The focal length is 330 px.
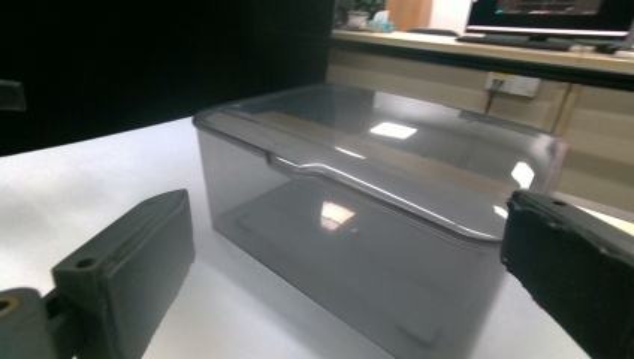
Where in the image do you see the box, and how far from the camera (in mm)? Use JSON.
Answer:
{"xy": [358, 225], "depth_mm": 169}

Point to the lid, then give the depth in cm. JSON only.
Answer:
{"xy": [313, 163], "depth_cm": 17.8}

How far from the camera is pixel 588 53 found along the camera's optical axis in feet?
4.021

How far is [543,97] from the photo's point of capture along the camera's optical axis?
46.64 inches

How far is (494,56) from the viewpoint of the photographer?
3.115ft

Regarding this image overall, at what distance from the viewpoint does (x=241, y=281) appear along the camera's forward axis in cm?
23.6

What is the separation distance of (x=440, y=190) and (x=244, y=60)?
4.677 feet

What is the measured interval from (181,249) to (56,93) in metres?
0.981

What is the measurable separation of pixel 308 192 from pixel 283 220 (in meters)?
0.037

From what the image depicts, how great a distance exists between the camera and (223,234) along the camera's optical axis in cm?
27.9

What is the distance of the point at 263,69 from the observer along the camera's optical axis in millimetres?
1488

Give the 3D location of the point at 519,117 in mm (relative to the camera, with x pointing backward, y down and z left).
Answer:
(-1252, -238, -788)

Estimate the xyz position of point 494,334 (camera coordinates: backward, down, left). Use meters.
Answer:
(-0.204, 0.098, -0.112)

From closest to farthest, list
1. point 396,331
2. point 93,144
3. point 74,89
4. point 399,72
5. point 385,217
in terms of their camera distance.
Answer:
point 385,217, point 396,331, point 93,144, point 74,89, point 399,72

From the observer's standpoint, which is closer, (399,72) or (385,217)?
(385,217)

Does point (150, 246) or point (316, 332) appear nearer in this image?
point (150, 246)

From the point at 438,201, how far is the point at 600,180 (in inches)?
56.47

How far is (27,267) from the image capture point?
0.242 m

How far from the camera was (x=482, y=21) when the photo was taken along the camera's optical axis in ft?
5.011
